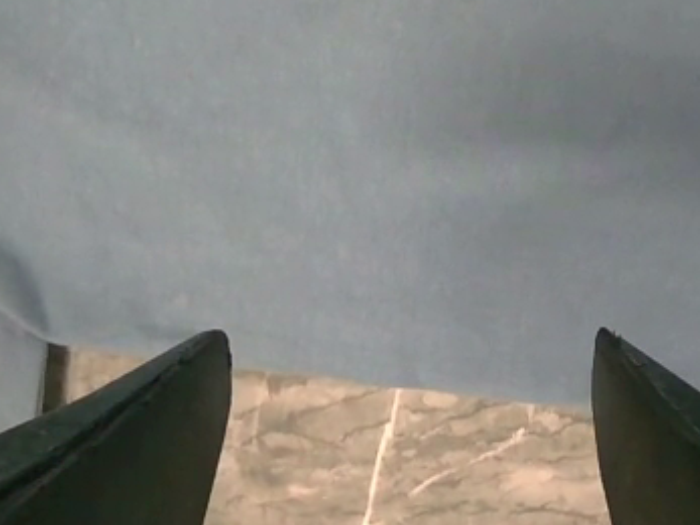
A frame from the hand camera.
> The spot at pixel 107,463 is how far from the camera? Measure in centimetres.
9.9
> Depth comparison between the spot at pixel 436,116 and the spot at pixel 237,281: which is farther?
spot at pixel 237,281
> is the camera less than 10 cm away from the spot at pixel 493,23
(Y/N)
N.
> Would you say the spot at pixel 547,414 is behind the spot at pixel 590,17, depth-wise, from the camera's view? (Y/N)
Y.
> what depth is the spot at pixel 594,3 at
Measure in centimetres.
17.3
